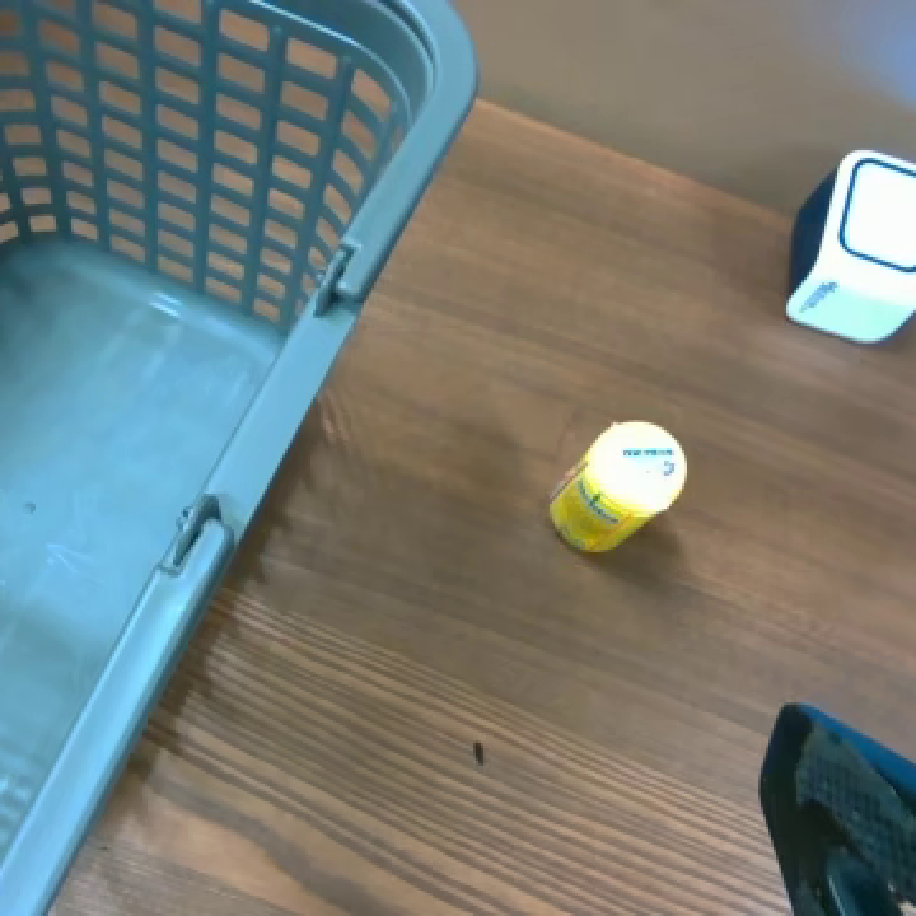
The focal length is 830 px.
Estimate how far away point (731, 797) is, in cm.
49.7
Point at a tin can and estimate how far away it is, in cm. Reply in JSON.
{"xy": [619, 487], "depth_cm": 48.1}
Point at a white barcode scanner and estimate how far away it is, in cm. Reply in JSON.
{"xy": [874, 212], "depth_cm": 63.4}
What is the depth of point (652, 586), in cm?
55.1
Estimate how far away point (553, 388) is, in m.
0.611
